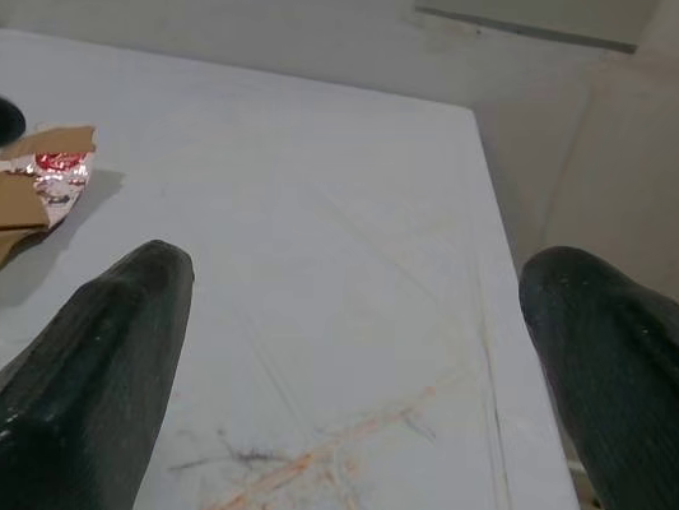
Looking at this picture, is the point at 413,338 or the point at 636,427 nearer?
the point at 636,427

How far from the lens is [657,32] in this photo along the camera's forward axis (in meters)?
0.795

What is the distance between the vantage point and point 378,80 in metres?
0.856

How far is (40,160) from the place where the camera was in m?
0.348

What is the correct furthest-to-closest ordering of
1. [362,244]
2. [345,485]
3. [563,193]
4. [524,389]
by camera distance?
[563,193]
[362,244]
[524,389]
[345,485]

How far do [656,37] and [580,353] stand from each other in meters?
0.909

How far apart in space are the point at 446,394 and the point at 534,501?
5.6cm

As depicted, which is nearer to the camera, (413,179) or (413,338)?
(413,338)

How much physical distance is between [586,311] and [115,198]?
0.337m

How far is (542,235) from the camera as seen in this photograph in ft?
2.940

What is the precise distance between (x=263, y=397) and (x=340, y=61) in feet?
2.423

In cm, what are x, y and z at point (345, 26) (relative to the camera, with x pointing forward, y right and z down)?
(83.2, 0.9, -37.3)

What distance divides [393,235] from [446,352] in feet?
0.426

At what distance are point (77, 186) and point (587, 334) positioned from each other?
33.8 cm

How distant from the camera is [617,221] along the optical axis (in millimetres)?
887

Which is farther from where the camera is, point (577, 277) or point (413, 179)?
point (413, 179)

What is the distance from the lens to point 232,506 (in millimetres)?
173

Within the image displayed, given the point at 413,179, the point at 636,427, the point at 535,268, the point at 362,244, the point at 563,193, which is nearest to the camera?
the point at 636,427

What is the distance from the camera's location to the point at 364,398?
22.8 centimetres

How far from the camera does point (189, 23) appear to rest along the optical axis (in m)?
0.830

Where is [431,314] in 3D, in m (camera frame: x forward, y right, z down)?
(0.296, 0.051, 0.033)

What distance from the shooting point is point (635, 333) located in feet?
0.238

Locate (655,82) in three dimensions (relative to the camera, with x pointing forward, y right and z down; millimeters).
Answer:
(823, 492, -270)
